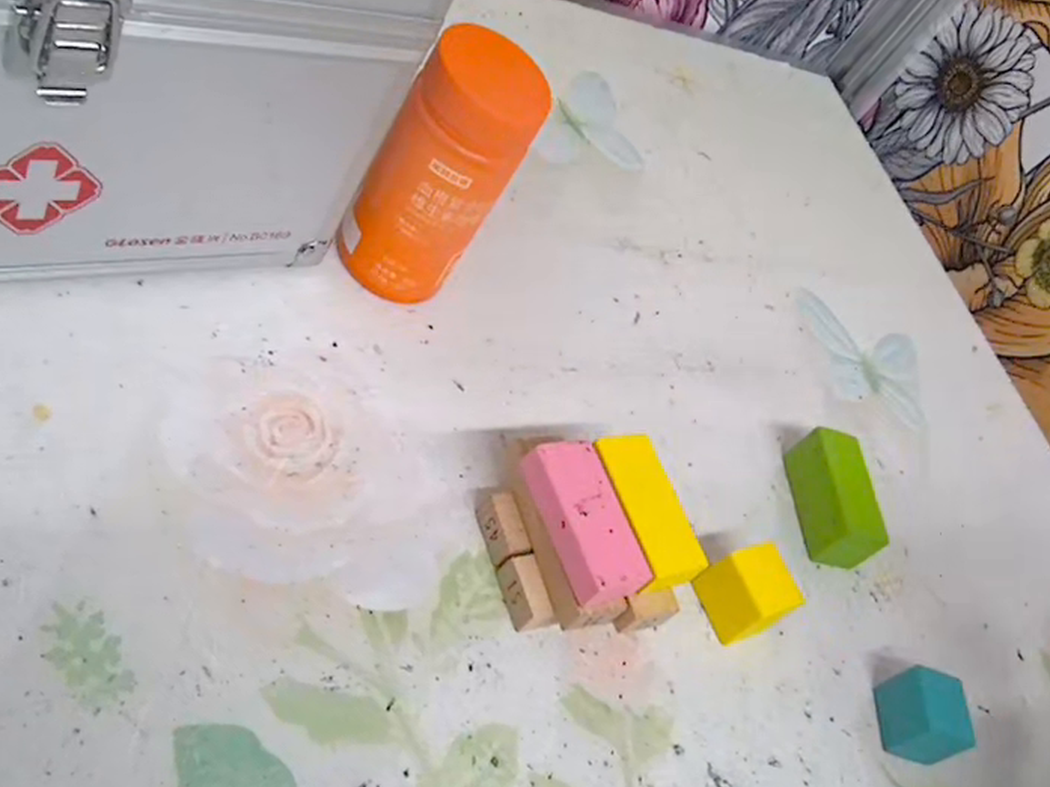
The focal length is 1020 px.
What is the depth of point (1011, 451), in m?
0.689
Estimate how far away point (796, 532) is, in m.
0.526
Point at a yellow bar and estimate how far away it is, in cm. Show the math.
Pixel: (651, 508)
Edges: (625, 437), (683, 584)
Size in pixels = √((683 − 625)² + (584 − 437)²) = 158 px
Physical size ≈ 6.2 cm
Depth = focal length × physical size / size in pixels = 1020 × 6.2 / 158 = 40.0 cm
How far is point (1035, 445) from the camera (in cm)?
71.5
